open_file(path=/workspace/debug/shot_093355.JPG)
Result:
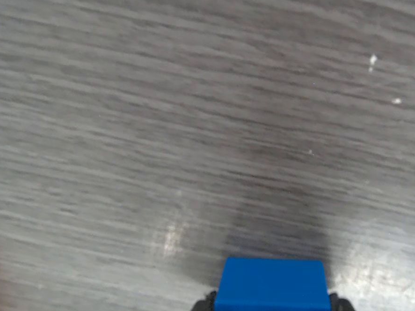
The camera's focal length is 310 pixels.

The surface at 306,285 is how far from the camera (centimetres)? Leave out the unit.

8.7

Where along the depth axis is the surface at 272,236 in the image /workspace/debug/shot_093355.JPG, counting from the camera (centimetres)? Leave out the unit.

9.7

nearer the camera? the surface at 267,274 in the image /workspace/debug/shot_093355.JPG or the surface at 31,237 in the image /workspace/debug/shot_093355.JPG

surface at 267,274 in the image /workspace/debug/shot_093355.JPG

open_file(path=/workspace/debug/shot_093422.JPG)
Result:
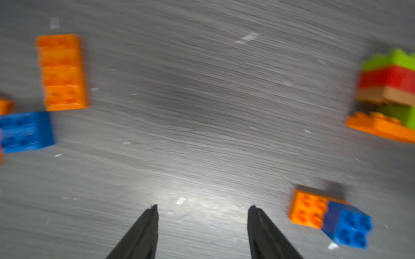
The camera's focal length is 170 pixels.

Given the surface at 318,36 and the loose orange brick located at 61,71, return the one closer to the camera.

loose orange brick located at 61,71

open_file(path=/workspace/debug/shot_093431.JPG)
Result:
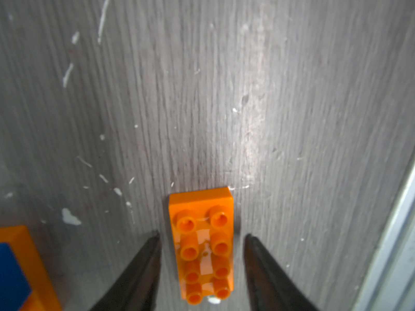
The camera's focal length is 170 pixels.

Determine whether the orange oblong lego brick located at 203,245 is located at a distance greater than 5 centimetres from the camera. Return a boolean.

true

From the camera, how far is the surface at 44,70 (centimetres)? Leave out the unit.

6.3

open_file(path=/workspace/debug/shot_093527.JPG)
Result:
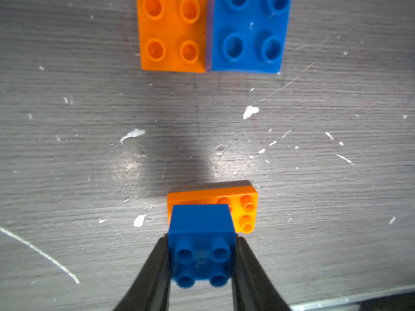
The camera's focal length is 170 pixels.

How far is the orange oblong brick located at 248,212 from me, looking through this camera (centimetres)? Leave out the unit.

12.2

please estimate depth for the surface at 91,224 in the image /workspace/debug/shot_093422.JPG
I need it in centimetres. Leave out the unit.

17.4

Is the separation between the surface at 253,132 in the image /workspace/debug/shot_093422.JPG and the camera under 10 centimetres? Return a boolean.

false

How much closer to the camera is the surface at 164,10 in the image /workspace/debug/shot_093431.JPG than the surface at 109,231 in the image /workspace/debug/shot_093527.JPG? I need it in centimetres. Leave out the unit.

6.0

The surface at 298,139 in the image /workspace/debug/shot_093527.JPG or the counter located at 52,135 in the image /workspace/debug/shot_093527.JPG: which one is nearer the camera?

counter located at 52,135 in the image /workspace/debug/shot_093527.JPG

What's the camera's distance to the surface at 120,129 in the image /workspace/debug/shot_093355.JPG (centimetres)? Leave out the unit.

9.8

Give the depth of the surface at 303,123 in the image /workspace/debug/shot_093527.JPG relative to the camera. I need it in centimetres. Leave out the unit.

12.4

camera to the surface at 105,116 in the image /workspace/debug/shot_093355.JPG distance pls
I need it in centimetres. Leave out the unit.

9.8

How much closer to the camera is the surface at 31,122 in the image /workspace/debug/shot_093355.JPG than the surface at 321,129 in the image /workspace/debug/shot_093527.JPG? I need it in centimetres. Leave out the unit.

2.5

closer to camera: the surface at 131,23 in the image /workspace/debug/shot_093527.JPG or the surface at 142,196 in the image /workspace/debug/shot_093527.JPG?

surface at 131,23 in the image /workspace/debug/shot_093527.JPG

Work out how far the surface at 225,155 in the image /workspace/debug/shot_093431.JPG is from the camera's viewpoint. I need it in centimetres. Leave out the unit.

8.7

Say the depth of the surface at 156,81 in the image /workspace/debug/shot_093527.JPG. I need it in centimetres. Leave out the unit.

9.6

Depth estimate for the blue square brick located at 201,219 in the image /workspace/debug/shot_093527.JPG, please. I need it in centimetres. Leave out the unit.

8.5

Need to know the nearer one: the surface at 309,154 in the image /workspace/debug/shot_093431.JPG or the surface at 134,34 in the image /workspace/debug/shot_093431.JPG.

surface at 134,34 in the image /workspace/debug/shot_093431.JPG

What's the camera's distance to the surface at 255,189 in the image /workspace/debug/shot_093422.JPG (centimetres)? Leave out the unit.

19.0

